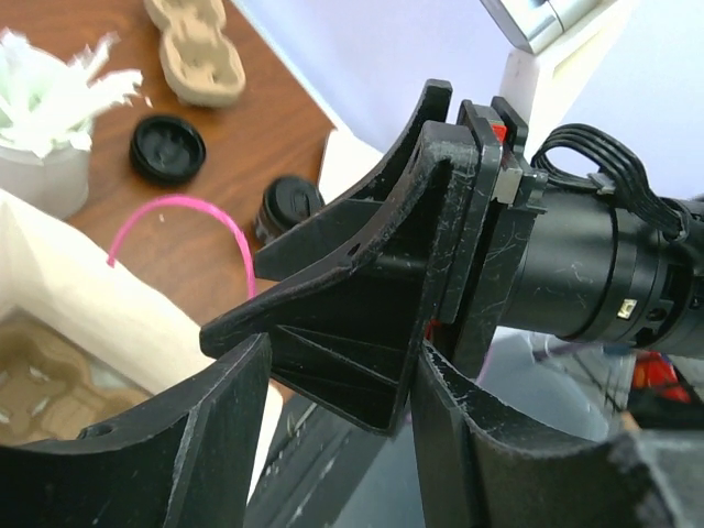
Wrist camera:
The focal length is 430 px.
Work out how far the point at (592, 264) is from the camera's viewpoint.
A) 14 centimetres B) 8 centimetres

A

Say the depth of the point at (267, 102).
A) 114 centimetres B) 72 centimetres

B

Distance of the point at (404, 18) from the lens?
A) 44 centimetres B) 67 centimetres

B

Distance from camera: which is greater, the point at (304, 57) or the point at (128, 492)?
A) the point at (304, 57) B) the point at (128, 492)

A

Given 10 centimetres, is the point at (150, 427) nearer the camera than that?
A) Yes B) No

A

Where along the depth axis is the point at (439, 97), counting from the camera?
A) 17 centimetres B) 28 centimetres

A

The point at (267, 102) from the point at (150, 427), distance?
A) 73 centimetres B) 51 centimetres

A

